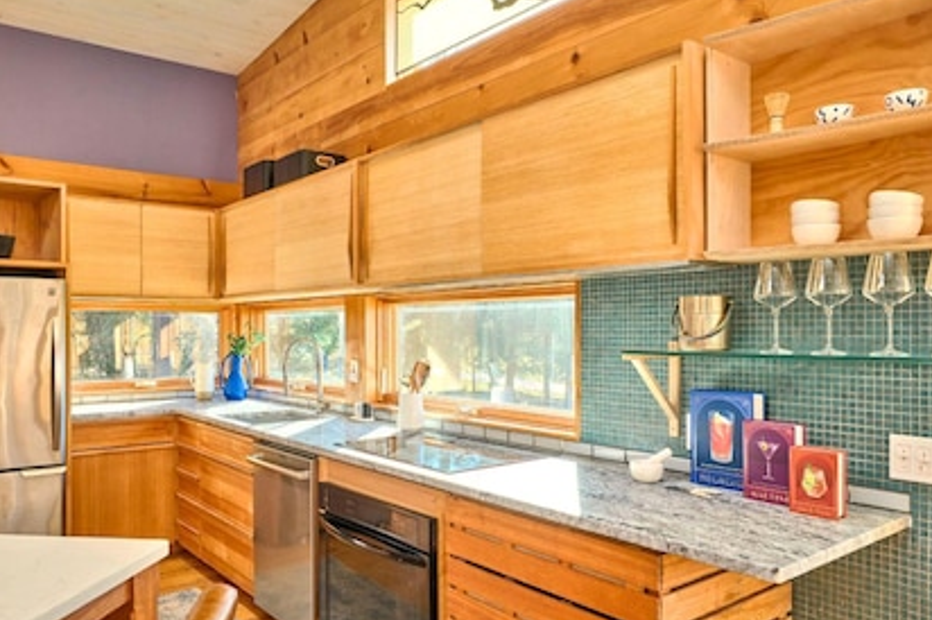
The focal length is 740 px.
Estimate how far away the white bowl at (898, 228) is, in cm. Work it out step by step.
Edges: (867, 229), (922, 226)
Physical size ≈ 12.5 cm
Size in pixels = sqrt((922 - 867)^2 + (229 - 226)^2) = 55 px
Depth = focal length * physical size / size in pixels = 740 * 12.5 / 55 = 168.2 cm
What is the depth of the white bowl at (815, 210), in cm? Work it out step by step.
Edges: (789, 210), (840, 210)
Physical size ≈ 12.6 cm
Size in pixels = 840 - 789 = 51 px
Depth = focal length * physical size / size in pixels = 740 * 12.6 / 51 = 182.8 cm
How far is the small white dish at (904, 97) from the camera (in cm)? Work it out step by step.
Edges: (884, 102), (929, 95)
Physical size ≈ 10.2 cm
Size in pixels = sqrt((929 - 884)^2 + (102 - 95)^2) = 46 px
Depth = focal length * physical size / size in pixels = 740 * 10.2 / 46 = 164.1 cm
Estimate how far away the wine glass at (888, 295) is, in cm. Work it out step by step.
Edges: (890, 250), (890, 356)
Physical size ≈ 25.4 cm
Size in pixels = 356 - 250 = 106 px
Depth = focal length * physical size / size in pixels = 740 * 25.4 / 106 = 177.3 cm
